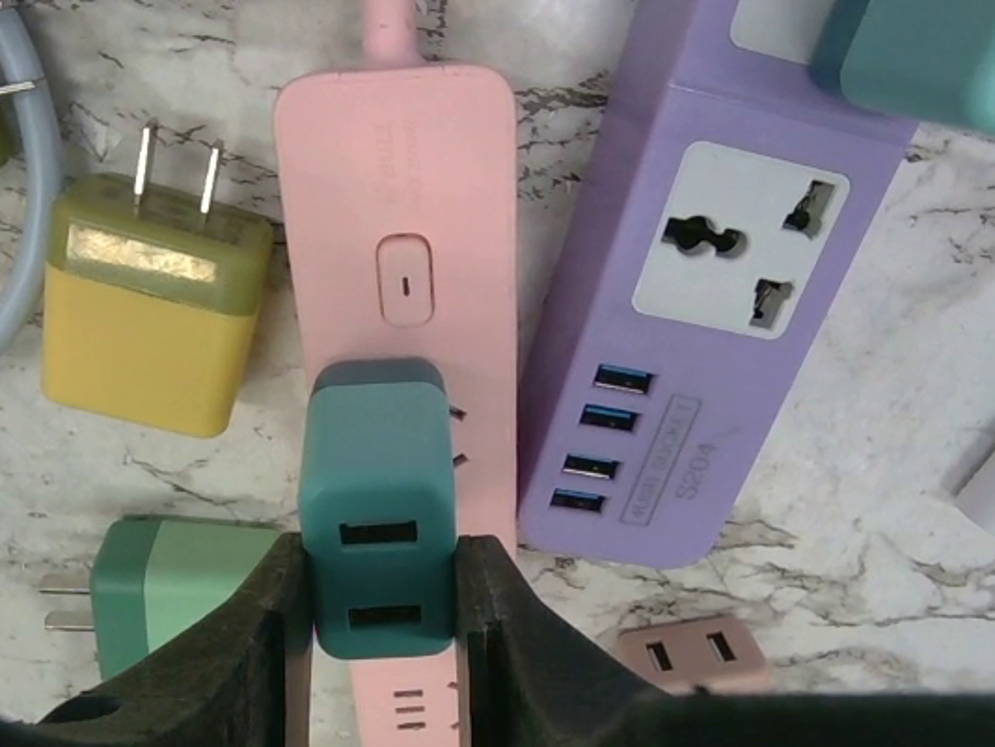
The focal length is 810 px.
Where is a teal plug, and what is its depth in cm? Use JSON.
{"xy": [375, 498], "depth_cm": 13.0}
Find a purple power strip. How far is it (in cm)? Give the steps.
Location: (628, 488)
Edge pixels: (622, 562), (778, 60)
Apparent size = √((778 − 622)² + (562 − 60)²) = 526 px
Physical size ≈ 10.9 cm
Depth = focal length × physical size ÷ apparent size = 810 × 10.9 ÷ 526 = 16.8 cm
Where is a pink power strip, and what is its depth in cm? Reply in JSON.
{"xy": [392, 131], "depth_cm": 14.3}
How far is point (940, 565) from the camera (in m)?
0.239
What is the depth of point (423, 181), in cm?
14.8
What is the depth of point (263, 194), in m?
0.174
